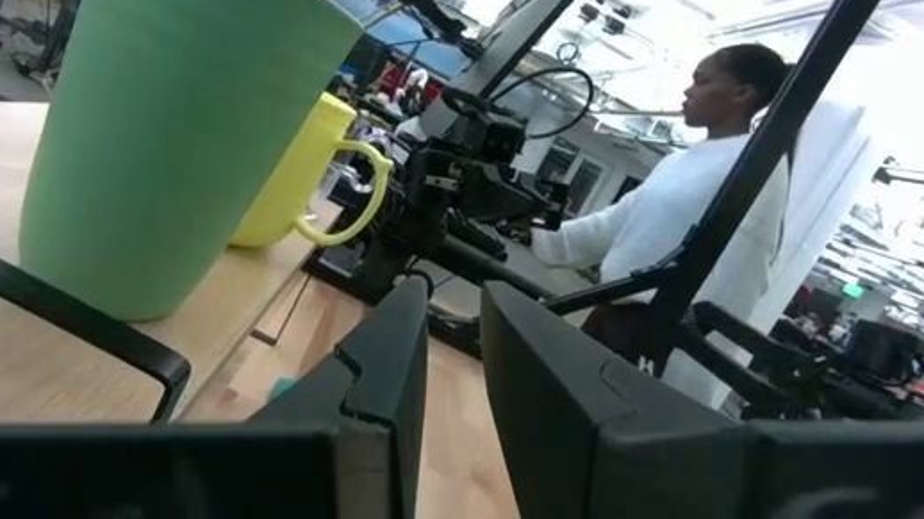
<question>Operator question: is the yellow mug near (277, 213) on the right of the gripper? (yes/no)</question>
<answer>no</answer>
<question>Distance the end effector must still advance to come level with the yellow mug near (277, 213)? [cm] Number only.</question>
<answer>21.0</answer>
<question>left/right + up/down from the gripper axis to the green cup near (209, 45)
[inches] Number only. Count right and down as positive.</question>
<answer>[-2.5, -1.7]</answer>
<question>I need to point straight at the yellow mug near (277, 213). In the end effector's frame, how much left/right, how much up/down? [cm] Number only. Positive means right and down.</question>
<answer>[-8.2, 6.1]</answer>
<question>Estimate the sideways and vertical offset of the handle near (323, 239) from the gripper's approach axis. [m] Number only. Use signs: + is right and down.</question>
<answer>[-0.058, 0.082]</answer>
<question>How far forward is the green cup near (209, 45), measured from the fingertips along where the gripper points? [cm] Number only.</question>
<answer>6.7</answer>
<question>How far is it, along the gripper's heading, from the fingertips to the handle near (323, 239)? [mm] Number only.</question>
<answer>221</answer>
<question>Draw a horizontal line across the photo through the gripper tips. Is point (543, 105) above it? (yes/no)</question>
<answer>yes</answer>
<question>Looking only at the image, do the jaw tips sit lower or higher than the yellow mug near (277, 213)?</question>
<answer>lower</answer>
